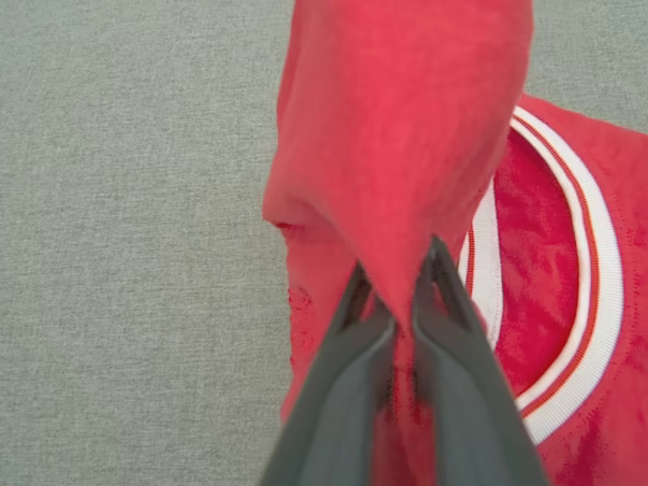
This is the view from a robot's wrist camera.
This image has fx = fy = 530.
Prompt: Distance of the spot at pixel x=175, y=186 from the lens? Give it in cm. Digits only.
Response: 28.1

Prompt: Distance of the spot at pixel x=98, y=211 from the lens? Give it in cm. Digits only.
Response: 28.7

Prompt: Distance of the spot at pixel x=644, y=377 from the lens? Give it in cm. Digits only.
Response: 18.4

